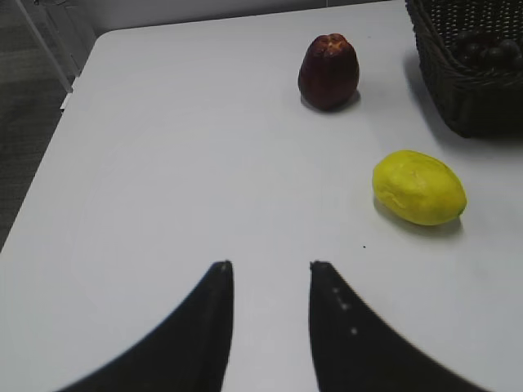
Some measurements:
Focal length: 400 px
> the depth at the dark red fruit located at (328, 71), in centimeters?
43.4 cm
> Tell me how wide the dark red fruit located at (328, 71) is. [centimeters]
6.6 cm
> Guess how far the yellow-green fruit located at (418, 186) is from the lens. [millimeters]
332 mm
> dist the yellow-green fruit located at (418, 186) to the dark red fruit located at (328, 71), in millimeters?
169 mm
